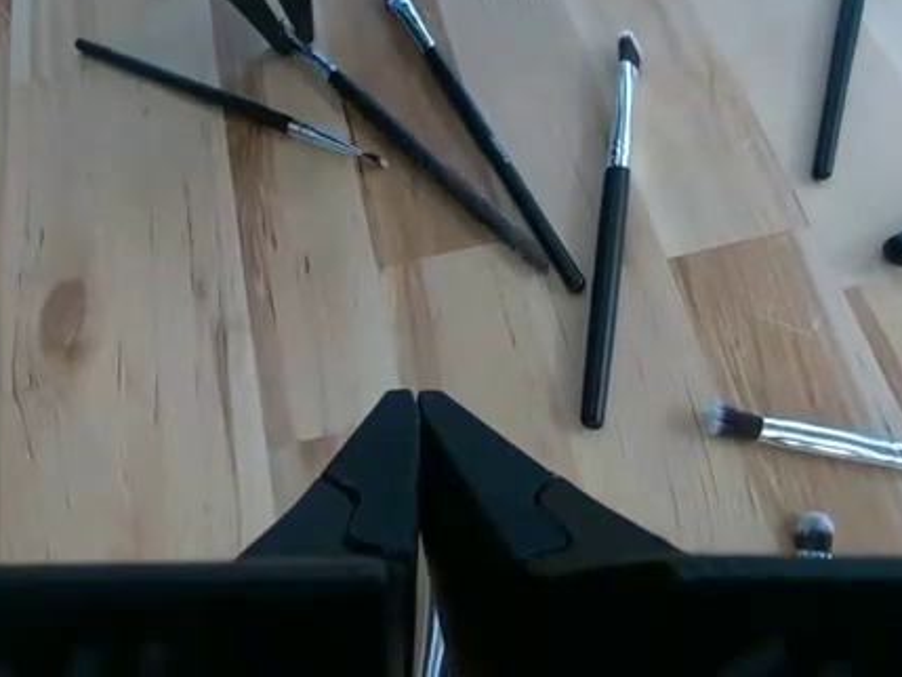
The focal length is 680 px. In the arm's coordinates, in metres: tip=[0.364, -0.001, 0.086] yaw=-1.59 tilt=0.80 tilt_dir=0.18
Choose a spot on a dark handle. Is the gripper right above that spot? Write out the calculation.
Dark handle: pixel (377, 116)
Going straight down, the gripper lands at: (462, 493)
Error right in the image: about -0.021 m
Error up in the image: about 0.129 m
Image right, in the arm's axes = (cos(yaw), sin(yaw)) = (cos(-1.59), sin(-1.59)) = (-0.019, -1.000)
Image up, in the arm's axes = (-sin(yaw), cos(yaw)) = (1.000, -0.019)
Move = error right * image right + error up * image up = -0.021 * (-0.019, -1.000) + 0.129 * (1.000, -0.019) = (0.129, 0.019) m
New position = tip + move = (0.364, -0.001) + (0.129, 0.019) = (0.493, 0.018) m
Length of the move = sqrt(0.129^2 + 0.019^2) = 0.130 m
Lined up (within 0.02 m)? 0.130 >= 0.02, so no
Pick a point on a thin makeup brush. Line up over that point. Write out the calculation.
Thin makeup brush: pixel (209, 95)
Going straight down, the gripper lands at: (462, 493)
Error right in the image: about -0.085 m
Error up in the image: about 0.145 m
Image right, in the arm's axes = (cos(yaw), sin(yaw)) = (cos(-1.59), sin(-1.59)) = (-0.019, -1.000)
Image up, in the arm's axes = (-sin(yaw), cos(yaw)) = (1.000, -0.019)
Move = error right * image right + error up * image up = -0.085 * (-0.019, -1.000) + 0.145 * (1.000, -0.019) = (0.147, 0.082) m
New position = tip + move = (0.364, -0.001) + (0.147, 0.082) = (0.511, 0.081) m
Length of the move = sqrt(0.147^2 + 0.082^2) = 0.168 m
Lined up before moving (within 0.02 m)? 0.168 >= 0.02, so no
